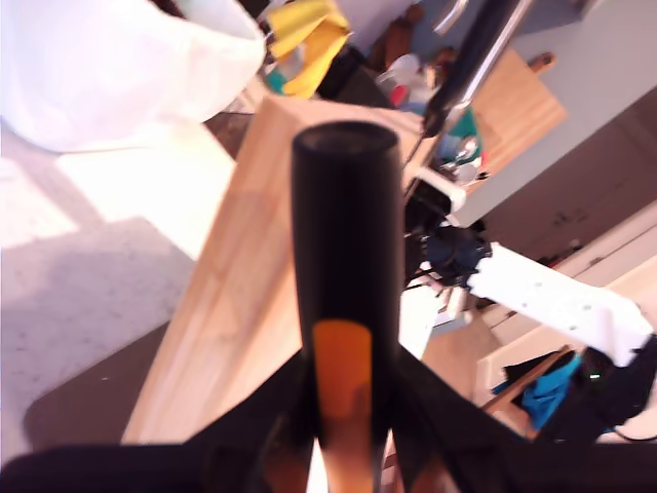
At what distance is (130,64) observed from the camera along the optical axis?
355 mm

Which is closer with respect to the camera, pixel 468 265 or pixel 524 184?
pixel 468 265

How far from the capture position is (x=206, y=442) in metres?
0.079

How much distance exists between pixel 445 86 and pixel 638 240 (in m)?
3.278

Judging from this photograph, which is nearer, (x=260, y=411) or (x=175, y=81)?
(x=260, y=411)

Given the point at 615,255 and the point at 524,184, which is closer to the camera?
the point at 524,184

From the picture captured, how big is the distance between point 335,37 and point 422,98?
401mm

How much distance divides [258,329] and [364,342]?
95mm

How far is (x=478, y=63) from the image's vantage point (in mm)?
255

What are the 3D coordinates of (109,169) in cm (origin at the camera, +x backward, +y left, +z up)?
(-46.8, 23.1, 8.6)

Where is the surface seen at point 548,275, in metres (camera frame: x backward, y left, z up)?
(-0.553, -0.247, -0.024)

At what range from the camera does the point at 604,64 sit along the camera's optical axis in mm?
1210

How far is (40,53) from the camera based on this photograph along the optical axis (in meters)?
0.345

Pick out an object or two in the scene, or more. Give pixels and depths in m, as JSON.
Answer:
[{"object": "block", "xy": [237, 307], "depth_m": 0.171}]

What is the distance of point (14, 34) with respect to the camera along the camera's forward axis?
1.123 ft

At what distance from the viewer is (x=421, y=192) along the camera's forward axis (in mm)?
485

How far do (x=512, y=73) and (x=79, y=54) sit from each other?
1.183m

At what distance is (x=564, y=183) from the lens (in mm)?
4173
